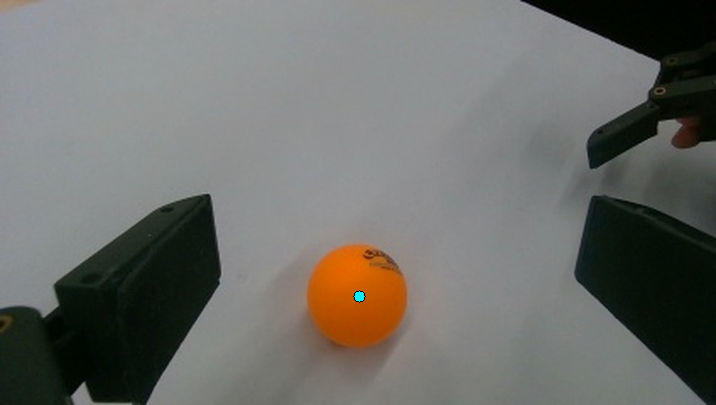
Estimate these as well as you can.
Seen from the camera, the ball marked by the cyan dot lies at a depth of 5 inches.
